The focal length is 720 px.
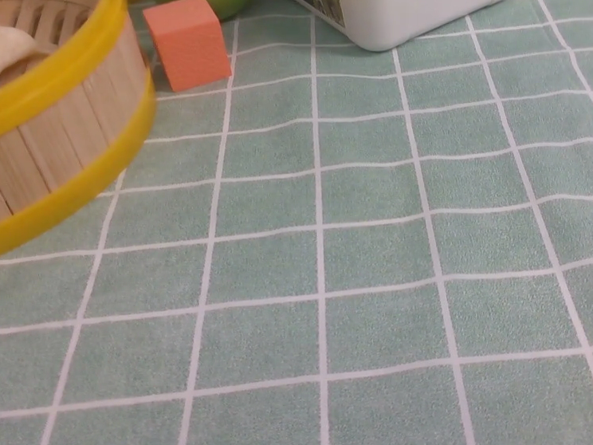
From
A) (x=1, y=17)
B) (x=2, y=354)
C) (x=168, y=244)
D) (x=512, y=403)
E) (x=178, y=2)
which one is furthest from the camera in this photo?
(x=1, y=17)

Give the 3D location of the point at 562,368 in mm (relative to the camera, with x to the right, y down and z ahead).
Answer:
(92, 51, 244)

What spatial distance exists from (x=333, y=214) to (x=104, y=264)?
101mm

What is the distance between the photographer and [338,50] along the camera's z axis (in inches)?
16.67

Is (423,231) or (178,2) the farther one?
(178,2)

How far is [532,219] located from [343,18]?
17.8 centimetres

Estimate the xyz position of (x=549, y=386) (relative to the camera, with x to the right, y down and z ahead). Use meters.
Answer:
(0.086, 0.056, 0.240)

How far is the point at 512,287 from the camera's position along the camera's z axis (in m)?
0.274

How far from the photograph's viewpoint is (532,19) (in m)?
0.418

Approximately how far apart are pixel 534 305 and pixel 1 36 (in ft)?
0.969

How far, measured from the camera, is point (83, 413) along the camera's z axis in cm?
26.9

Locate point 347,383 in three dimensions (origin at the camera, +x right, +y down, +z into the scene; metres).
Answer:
(0.018, 0.057, 0.256)

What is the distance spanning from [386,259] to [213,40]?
178 millimetres

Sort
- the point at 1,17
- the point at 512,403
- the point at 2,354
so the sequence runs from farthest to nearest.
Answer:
the point at 1,17 → the point at 2,354 → the point at 512,403

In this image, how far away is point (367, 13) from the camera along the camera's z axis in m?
0.395

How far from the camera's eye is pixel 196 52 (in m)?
0.406

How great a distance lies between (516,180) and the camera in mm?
319

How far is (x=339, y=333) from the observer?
0.273 metres

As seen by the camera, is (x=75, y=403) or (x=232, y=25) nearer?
(x=75, y=403)

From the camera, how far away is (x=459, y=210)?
310 mm

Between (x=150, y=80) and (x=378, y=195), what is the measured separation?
15.5 centimetres

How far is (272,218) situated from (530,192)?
116 millimetres
